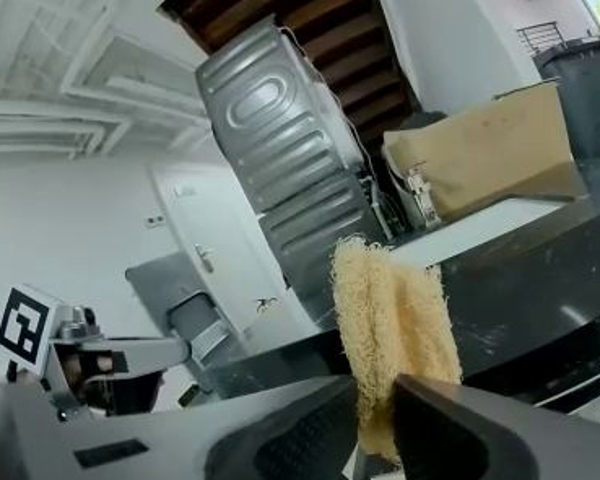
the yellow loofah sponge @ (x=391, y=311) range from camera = 9.9 cm
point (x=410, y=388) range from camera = 8.0 cm
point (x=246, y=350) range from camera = 41.0 cm
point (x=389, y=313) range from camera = 9.9 cm
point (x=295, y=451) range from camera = 6.6 cm
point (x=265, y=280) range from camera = 349.4 cm
